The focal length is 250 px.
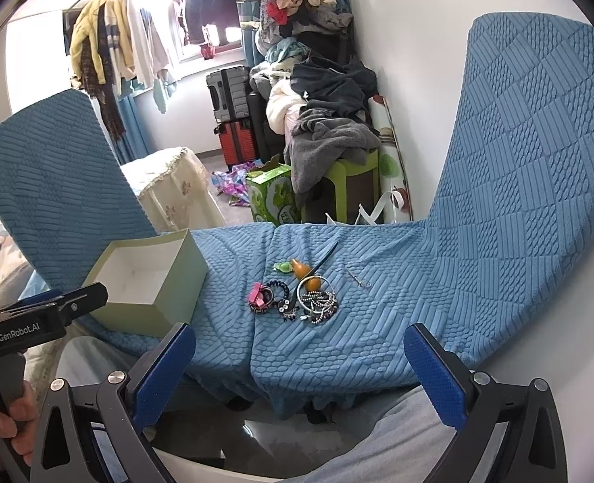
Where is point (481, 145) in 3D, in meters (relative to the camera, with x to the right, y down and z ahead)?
(0.303, -0.164, 0.302)

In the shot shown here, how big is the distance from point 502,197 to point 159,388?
0.419 meters

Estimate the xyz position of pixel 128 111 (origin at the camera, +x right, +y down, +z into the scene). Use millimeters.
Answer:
(-1642, -1293, 1758)

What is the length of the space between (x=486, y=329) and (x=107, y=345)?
67.1 cm

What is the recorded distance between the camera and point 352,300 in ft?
1.347

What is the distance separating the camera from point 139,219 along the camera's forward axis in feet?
1.866

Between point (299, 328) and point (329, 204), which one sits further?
point (329, 204)

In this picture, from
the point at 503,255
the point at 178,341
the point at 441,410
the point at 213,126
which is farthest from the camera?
the point at 213,126

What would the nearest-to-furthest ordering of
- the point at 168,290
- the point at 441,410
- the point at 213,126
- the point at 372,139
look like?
the point at 441,410 → the point at 168,290 → the point at 372,139 → the point at 213,126

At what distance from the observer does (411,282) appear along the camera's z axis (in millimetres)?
427

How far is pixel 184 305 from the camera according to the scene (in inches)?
15.44

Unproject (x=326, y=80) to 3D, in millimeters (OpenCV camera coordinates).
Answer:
(130, -717, 933)

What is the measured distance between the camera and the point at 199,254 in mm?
473

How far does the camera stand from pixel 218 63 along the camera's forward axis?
1650 millimetres

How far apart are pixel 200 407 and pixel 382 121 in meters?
1.254

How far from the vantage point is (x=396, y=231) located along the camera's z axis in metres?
0.541

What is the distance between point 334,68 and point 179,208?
937 millimetres

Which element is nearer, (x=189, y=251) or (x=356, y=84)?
(x=189, y=251)

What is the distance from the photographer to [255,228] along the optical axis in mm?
593

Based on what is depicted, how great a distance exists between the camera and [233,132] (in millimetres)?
1605

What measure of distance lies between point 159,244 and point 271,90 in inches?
47.91

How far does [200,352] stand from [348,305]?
0.263 meters

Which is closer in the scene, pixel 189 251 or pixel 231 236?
pixel 189 251
